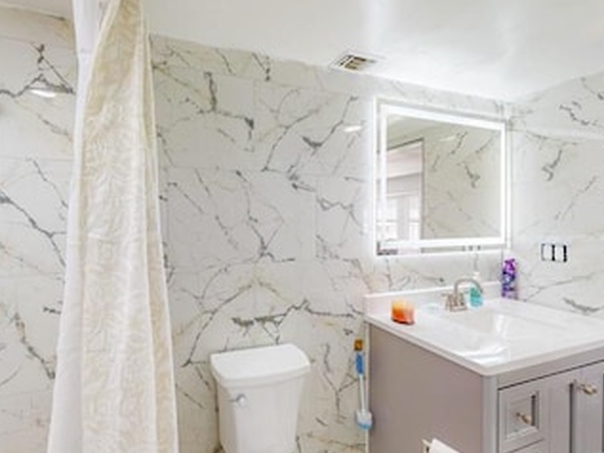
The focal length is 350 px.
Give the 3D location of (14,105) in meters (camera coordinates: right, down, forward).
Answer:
(-0.99, -0.41, 0.96)

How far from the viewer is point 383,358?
5.74 feet

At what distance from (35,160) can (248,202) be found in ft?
2.75

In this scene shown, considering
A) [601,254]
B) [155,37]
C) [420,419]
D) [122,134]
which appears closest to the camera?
[122,134]

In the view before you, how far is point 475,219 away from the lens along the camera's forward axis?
2.31 metres

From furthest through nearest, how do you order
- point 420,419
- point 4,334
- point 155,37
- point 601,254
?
1. point 601,254
2. point 420,419
3. point 155,37
4. point 4,334

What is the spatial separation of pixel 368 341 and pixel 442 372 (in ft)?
1.34

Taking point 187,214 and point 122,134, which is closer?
point 122,134

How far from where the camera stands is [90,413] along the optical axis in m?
0.71

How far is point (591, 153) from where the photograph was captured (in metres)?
2.11

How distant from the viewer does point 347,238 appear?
70.8 inches

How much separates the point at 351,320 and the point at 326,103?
3.46ft

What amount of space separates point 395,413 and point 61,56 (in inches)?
77.8

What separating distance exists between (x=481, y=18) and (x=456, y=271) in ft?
4.18

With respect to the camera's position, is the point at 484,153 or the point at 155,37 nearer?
the point at 155,37

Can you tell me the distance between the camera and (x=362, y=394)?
1790 millimetres

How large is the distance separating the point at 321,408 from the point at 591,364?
3.51 ft

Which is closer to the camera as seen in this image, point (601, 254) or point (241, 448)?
point (241, 448)

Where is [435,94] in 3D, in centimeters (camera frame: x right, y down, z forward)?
(65, -74, 215)

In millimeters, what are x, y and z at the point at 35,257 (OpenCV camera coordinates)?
(-938, 109, 1010)

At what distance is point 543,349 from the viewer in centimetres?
154

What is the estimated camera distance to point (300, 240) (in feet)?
5.41

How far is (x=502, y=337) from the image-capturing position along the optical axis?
1837 millimetres
